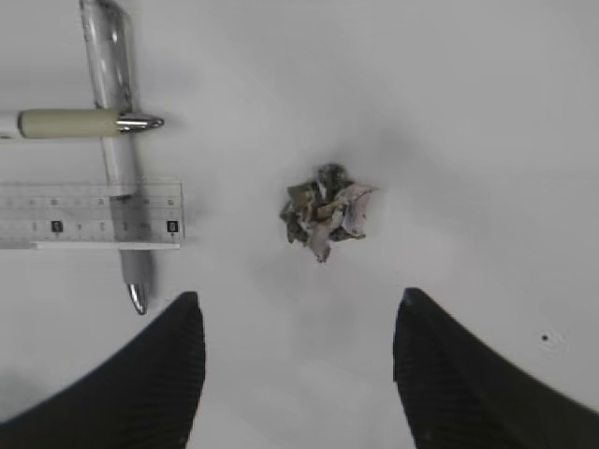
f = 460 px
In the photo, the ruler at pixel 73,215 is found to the left of the gripper.
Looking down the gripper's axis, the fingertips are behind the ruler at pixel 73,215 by 0.085 metres.
